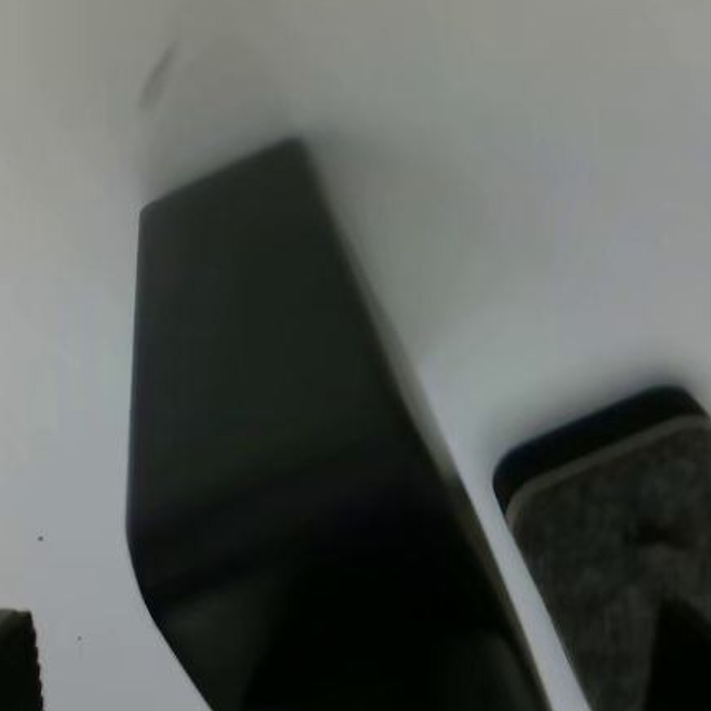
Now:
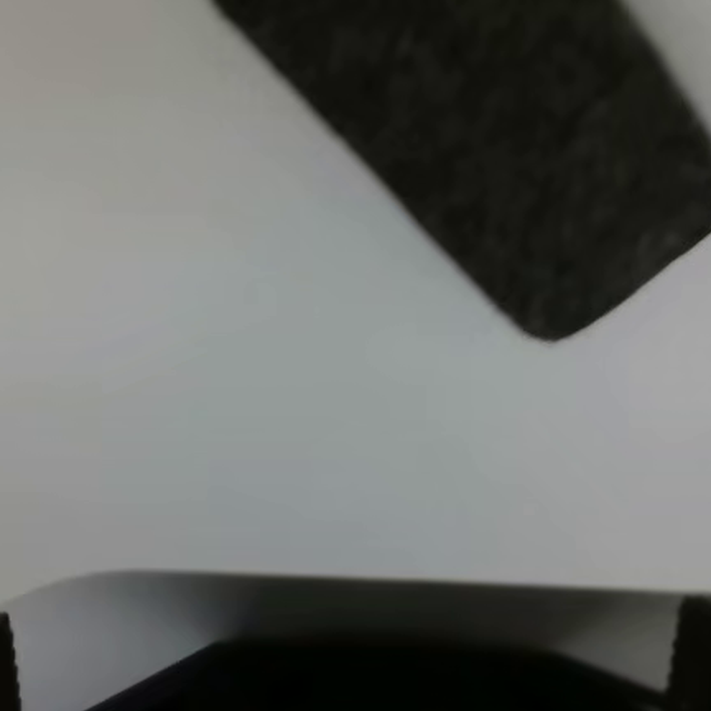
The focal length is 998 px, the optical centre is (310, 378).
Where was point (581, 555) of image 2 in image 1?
out of view
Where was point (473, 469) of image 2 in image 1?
out of view
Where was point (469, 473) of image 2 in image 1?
out of view
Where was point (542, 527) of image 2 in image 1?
out of view
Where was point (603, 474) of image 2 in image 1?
out of view
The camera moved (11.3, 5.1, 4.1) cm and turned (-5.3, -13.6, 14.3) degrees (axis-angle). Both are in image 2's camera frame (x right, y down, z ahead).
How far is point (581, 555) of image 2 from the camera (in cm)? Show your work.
Same point in image 1: out of view, so can't triangulate
Depth by eye ≈ 28.3 cm
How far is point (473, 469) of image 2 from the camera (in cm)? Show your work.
Same point in image 1: out of view, so can't triangulate
Depth by eye ≈ 26.1 cm
